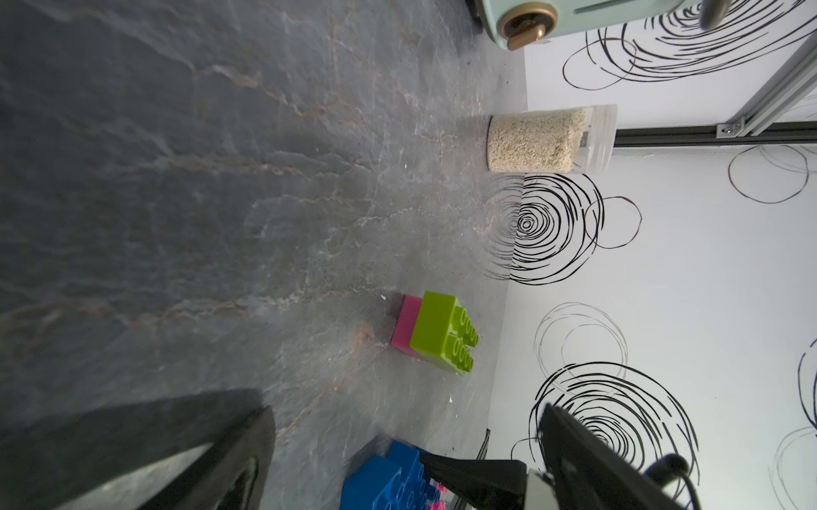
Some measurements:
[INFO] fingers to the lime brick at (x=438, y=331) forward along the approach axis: 5.9 cm
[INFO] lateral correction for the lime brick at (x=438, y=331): Right
